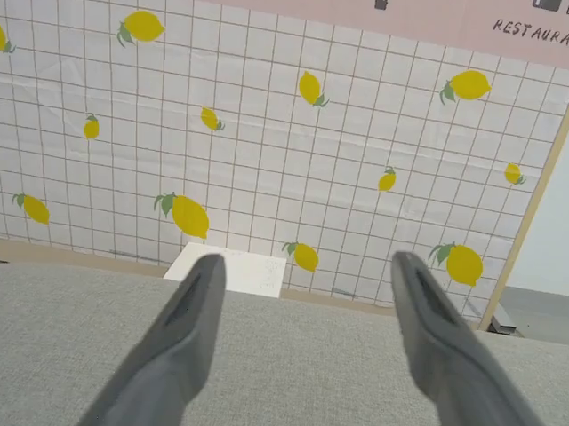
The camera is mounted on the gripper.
Estimate the distance between the camera and the surface at (158, 210). Measure in inches. Leave out the unit.
Answer: 37.6
Which lies at a shorter distance from the camera: the surface at (384, 32) or the surface at (508, 249)?
Answer: surface at (384, 32)
Let me know the depth of the surface at (156, 245). Measure in inches. Leave out the unit.
Answer: 39.0
What's the z-distance of the surface at (266, 235) from the camera? Measure in inches. Leave out the unit.
Answer: 37.5
How much distance separates the camera from the surface at (212, 128)? Measure in inches. Leave out the unit.
Answer: 34.4
From where this photo was taken, how far away is the surface at (117, 179)? Measure in inches. Leave out the unit.
Answer: 36.8
